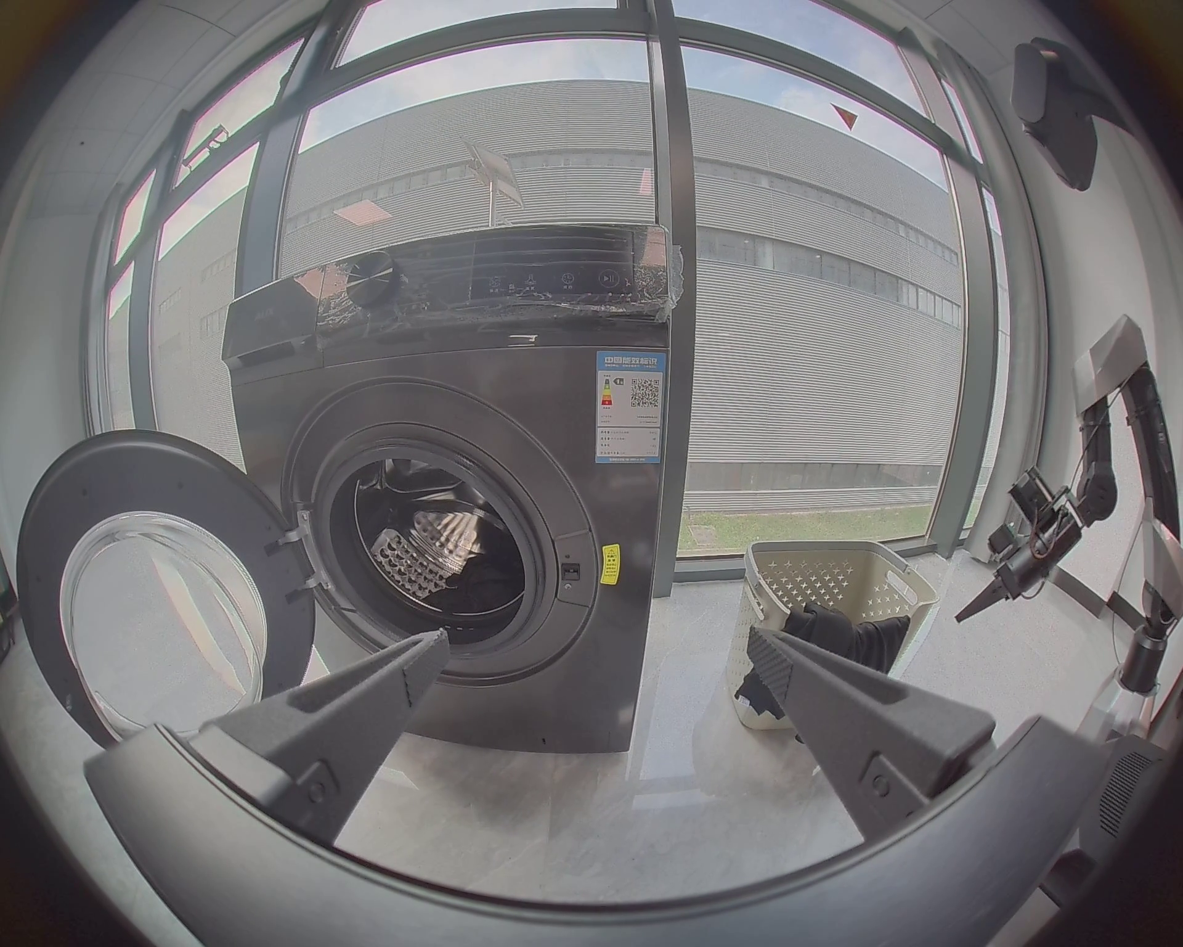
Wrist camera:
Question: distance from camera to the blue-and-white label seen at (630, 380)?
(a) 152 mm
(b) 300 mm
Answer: (b) 300 mm

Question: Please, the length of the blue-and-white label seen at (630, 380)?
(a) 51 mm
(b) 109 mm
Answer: (b) 109 mm

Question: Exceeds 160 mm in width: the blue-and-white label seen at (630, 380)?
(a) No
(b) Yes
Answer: (a) No

